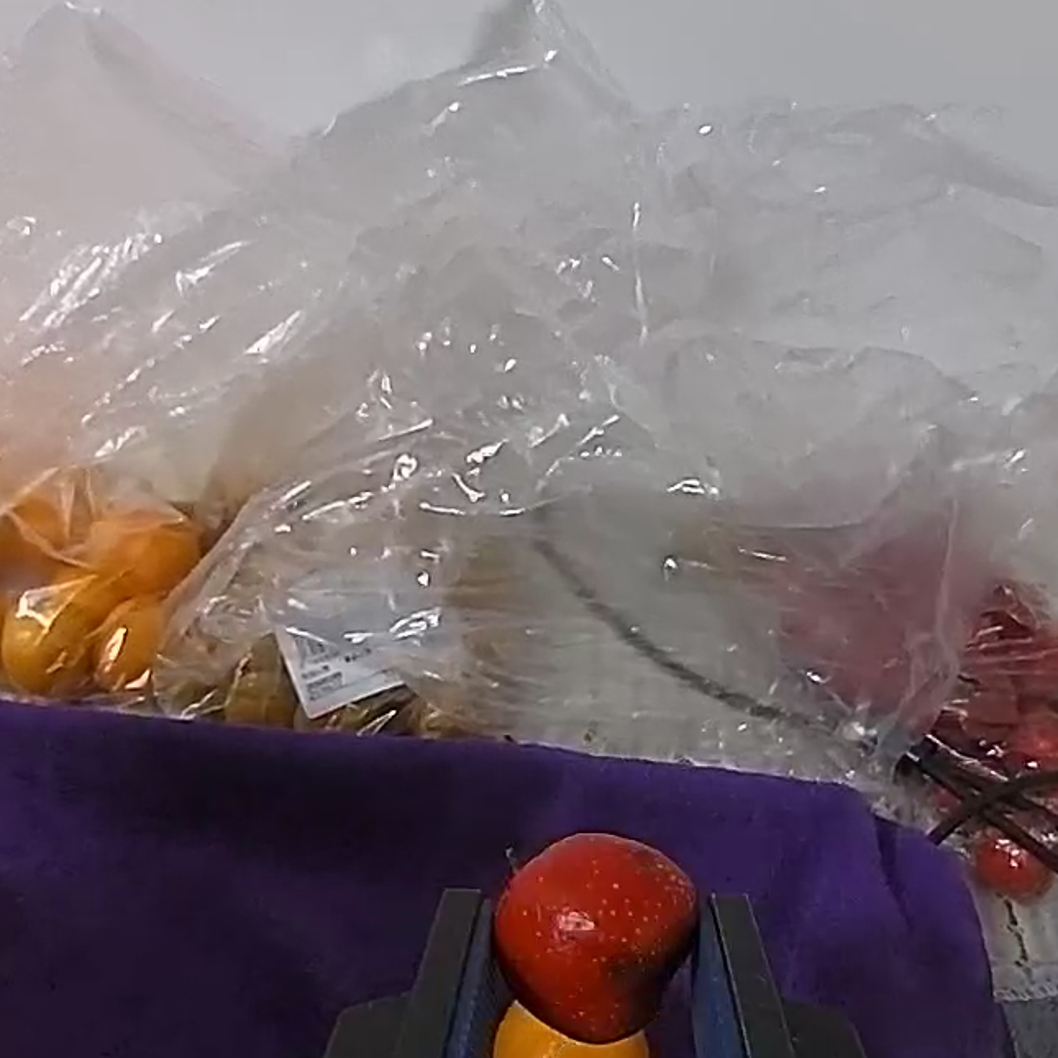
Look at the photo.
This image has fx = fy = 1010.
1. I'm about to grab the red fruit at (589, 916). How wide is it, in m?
0.021 metres
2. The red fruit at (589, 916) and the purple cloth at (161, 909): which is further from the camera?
The purple cloth
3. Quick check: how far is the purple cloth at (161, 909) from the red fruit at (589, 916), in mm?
180 millimetres
